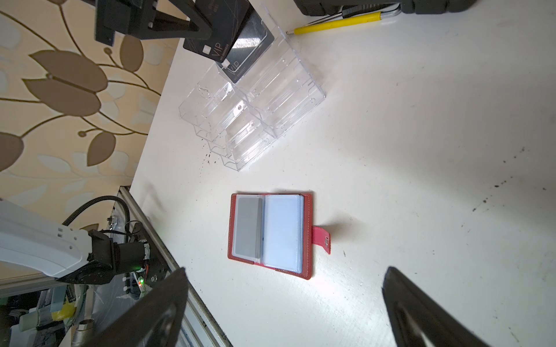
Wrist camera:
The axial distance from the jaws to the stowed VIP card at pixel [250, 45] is 24.2 cm.
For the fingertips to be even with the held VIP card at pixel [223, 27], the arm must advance 23.7 cm.
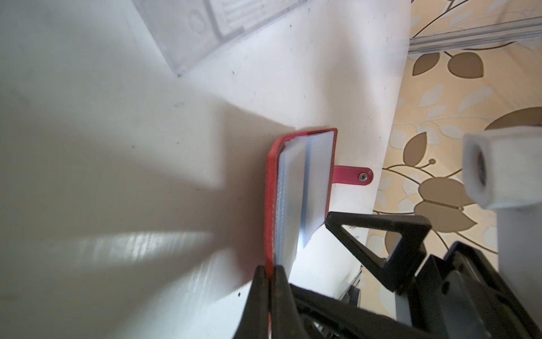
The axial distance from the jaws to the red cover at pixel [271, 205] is 1.9 cm.
